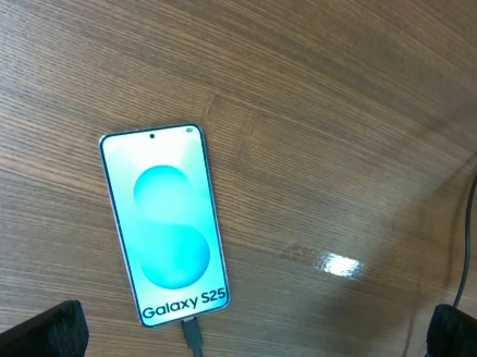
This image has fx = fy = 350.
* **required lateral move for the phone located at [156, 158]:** left
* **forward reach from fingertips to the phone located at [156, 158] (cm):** 16.3
